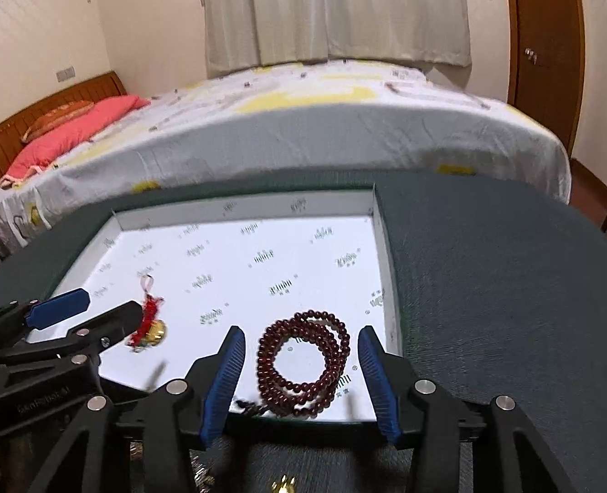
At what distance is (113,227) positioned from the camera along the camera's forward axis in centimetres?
30.8

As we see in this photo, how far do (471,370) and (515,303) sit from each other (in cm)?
8.0

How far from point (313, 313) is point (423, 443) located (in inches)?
5.28

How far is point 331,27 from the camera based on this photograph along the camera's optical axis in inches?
50.62

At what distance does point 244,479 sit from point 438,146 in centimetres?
46.4

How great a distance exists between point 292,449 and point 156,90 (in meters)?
2.290

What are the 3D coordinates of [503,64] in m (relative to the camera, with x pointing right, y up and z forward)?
(1.334, 1.257, 1.220)

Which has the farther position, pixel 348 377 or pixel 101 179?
pixel 101 179

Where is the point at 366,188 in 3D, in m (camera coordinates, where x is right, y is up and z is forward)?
(0.059, 0.056, 0.258)

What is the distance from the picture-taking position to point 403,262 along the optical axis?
23.2cm

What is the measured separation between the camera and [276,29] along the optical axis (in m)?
1.301

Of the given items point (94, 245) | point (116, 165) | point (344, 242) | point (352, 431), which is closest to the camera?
point (352, 431)

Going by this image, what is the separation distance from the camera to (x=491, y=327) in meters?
0.167

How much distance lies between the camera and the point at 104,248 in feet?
0.952

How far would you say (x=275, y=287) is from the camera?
0.217m

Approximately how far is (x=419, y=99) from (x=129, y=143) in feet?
1.949

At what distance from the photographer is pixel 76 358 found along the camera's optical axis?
0.076 m

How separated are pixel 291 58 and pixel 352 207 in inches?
62.92

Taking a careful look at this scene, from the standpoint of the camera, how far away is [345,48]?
4.447ft

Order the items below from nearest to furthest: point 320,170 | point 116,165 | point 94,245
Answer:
point 94,245 < point 320,170 < point 116,165

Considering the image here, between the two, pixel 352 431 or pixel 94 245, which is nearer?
pixel 352 431

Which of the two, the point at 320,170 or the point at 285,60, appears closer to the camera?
the point at 320,170

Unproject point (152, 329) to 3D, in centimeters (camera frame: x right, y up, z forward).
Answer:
(-11.8, -6.3, 19.1)
